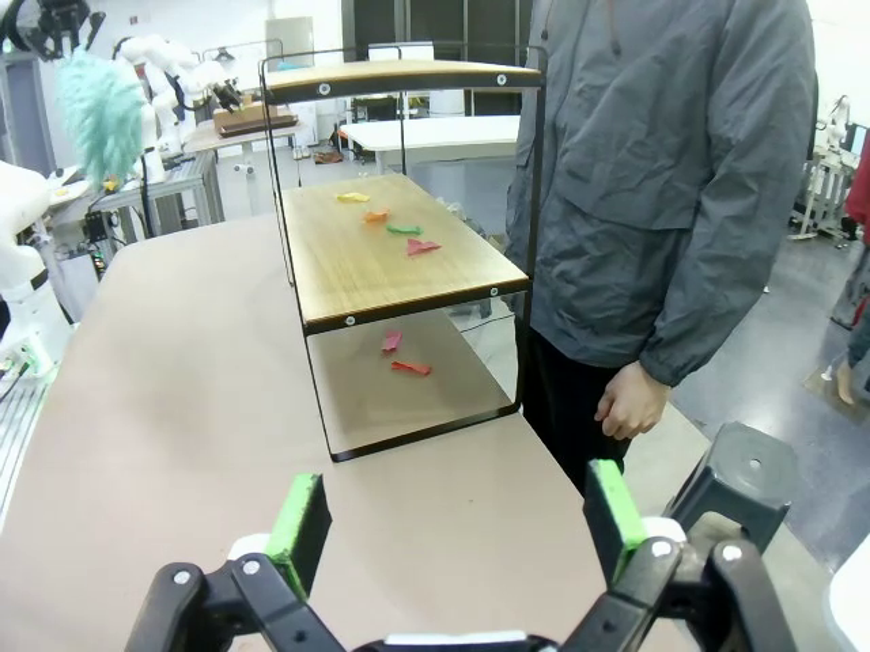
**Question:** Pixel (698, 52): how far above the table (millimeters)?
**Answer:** Its height is 384 millimetres.

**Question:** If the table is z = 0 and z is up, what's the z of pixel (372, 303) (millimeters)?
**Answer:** It's 163 millimetres up.

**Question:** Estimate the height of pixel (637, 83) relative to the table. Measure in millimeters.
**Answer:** Its height is 337 millimetres.

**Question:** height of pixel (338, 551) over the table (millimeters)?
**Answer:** Its height is 0 millimetres.

